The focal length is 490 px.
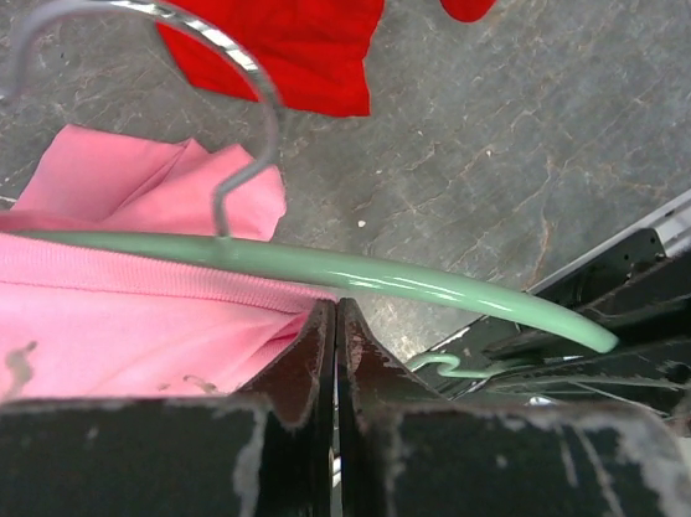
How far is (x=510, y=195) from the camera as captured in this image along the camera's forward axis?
519 mm

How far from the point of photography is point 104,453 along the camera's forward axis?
0.105 ft

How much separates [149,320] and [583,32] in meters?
0.556

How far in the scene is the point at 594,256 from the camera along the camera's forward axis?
54.7 centimetres

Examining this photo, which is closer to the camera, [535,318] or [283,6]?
[535,318]

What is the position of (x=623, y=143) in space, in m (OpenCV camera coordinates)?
(0.318, -0.132, 0.545)

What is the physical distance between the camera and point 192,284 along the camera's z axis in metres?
0.159

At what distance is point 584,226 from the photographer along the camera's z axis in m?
0.542

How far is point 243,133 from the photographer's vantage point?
0.454 metres

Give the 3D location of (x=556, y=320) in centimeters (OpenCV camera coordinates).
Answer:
(8.0, 2.3, 18.3)

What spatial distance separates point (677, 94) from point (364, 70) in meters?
0.381

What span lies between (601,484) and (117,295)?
0.165 metres

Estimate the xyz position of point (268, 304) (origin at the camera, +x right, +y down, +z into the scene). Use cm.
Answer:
(-2.7, 1.6, 16.9)

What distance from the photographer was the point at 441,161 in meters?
0.499

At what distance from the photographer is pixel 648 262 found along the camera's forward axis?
539 millimetres

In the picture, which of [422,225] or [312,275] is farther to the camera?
[422,225]

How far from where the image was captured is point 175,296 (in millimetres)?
167

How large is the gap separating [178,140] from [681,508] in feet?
1.526

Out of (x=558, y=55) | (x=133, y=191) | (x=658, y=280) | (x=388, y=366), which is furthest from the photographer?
(x=558, y=55)

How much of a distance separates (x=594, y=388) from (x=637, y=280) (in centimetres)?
5.1

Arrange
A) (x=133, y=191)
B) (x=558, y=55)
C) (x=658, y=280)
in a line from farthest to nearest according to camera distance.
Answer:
(x=558, y=55)
(x=133, y=191)
(x=658, y=280)

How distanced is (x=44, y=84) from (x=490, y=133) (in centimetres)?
42.9

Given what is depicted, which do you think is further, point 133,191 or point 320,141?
point 320,141
